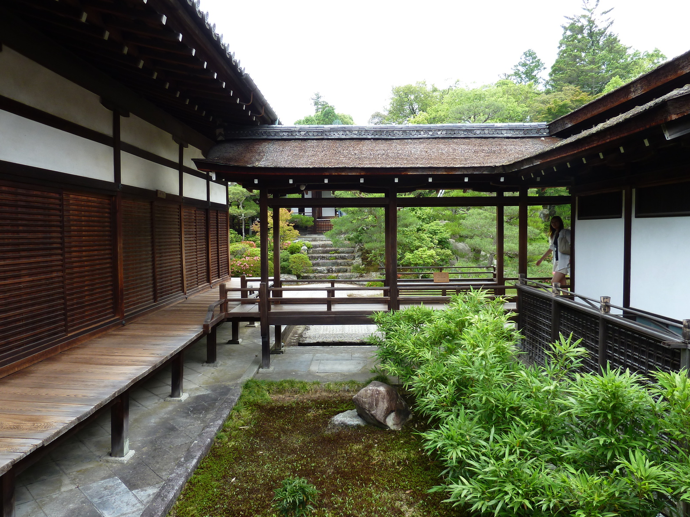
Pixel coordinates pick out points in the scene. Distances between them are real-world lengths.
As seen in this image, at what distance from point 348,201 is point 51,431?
576 centimetres

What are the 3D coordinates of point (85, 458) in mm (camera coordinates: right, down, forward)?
(-2879, 2222, 4414)

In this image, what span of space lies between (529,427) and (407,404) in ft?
8.40

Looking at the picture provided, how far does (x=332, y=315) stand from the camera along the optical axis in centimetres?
735

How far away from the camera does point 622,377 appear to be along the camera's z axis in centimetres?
253

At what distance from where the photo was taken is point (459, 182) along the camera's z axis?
26.9 ft

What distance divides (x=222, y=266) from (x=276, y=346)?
410cm

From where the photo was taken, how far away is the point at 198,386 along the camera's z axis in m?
6.69

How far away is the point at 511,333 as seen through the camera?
15.6ft

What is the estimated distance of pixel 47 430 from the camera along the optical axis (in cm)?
313

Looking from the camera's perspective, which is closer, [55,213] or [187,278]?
[55,213]

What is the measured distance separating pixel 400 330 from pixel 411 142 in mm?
4827

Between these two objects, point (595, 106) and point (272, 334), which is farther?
point (272, 334)

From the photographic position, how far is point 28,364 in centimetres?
454

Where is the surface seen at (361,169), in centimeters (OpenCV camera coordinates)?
(28, -154, 689)

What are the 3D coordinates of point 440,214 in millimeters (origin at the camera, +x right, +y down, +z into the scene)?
(4244, -1931, 17589)

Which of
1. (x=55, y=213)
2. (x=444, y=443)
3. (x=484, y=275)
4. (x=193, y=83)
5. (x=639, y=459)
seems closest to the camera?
(x=639, y=459)

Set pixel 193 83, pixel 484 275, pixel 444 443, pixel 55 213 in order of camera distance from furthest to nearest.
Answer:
pixel 484 275, pixel 193 83, pixel 55 213, pixel 444 443

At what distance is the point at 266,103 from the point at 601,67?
25.7 meters

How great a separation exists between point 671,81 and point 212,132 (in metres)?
8.72

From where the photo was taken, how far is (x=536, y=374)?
3.27 meters

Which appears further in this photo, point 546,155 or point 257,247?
point 257,247

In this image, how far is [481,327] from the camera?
402 centimetres
